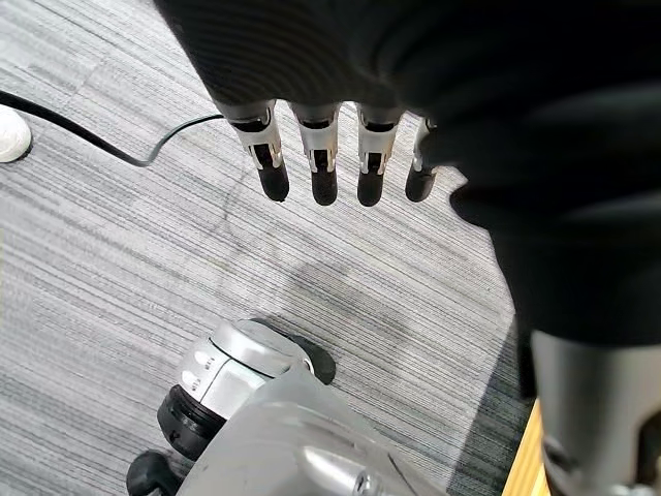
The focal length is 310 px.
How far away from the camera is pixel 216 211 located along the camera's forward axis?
0.554m

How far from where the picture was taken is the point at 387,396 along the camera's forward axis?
57.7 centimetres

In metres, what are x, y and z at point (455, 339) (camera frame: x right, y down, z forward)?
(0.228, 0.162, 0.622)

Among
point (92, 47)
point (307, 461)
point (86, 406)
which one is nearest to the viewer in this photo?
point (307, 461)

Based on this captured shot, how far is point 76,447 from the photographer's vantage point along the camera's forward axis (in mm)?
463

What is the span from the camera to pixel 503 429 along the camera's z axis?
0.616 meters

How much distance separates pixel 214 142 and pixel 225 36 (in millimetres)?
565

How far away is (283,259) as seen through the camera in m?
0.569

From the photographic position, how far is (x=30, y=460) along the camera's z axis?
1.464 ft

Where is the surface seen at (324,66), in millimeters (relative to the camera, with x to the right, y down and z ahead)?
(-4, -46, 75)

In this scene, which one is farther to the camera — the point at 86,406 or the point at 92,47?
the point at 92,47

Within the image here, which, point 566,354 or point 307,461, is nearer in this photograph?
point 566,354

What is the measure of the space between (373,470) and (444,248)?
1.837 feet

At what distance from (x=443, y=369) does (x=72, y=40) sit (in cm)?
89.9

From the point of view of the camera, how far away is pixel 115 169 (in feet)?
1.730

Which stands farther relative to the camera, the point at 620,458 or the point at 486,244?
the point at 486,244

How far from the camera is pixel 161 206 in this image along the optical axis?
53.5cm

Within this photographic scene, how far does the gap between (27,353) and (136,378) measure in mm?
159

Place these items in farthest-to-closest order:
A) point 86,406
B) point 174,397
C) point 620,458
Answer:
1. point 86,406
2. point 174,397
3. point 620,458

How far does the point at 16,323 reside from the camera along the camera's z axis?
0.465 meters

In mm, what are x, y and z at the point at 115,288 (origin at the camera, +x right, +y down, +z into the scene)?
(-364, 50, 502)

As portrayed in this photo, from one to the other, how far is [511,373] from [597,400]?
681 millimetres

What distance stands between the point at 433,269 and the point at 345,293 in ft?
0.622
